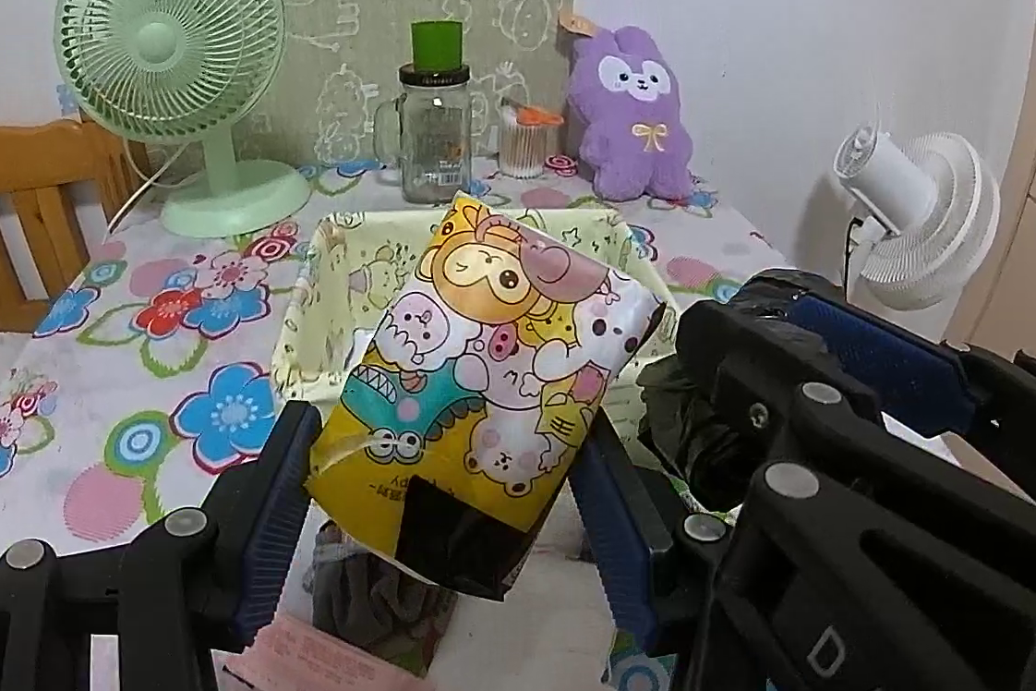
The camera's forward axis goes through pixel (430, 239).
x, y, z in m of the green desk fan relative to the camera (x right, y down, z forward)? [-0.221, -0.192, 0.398]
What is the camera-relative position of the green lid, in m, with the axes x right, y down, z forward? [-0.004, -0.221, 0.524]
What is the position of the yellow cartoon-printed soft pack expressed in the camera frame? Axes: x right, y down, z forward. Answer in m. [0.000, 0.036, 0.104]
